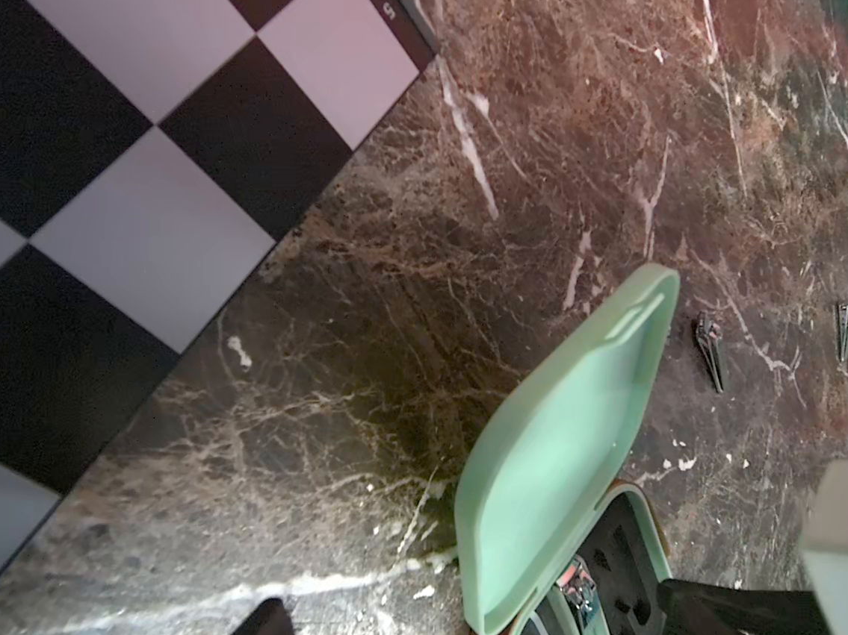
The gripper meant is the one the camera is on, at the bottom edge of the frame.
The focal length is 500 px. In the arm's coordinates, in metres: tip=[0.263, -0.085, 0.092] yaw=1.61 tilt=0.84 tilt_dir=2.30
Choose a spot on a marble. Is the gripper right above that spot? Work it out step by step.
Marble: at (644, 116)
Spot straight below the gripper: (308, 519)
Error right in the image ≈ 0.180 m
Error up in the image ≈ 0.166 m
Image right, in the arm's axes = (cos(yaw), sin(yaw)) = (cos(1.61), sin(1.61)) = (-0.039, 0.999)
Image up, in the arm's axes = (-sin(yaw), cos(yaw)) = (-0.999, -0.039)
Move = error right × image right + error up × image up = 0.180 × (-0.039, 0.999) + 0.166 × (-0.999, -0.039) = (-0.173, 0.173) m
New position = tip + move = (0.263, -0.085) + (-0.173, 0.173) = (0.090, 0.088) m
Length of the move = √((-0.173)² + 0.173²) = 0.245 m
Lined up (within 0.02 m)? 0.245 ≥ 0.02, so no
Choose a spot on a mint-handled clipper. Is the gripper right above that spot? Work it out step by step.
Mint-handled clipper: at (574, 601)
Spot straight below the gripper: (308, 519)
Error right in the image ≈ 0.108 m
Error up in the image ≈ -0.050 m
Image right, in the arm's axes = (cos(yaw), sin(yaw)) = (cos(1.61), sin(1.61)) = (-0.039, 0.999)
Image up, in the arm's axes = (-sin(yaw), cos(yaw)) = (-0.999, -0.039)
Move = error right × image right + error up × image up = 0.108 × (-0.039, 0.999) + (-0.050) × (-0.999, -0.039) = (0.046, 0.110) m
New position = tip + move = (0.263, -0.085) + (0.046, 0.110) = (0.309, 0.025) m
Length of the move = √(0.046² + 0.110²) = 0.119 m
Lined up (within 0.02 m)? 0.119 ≥ 0.02, so no
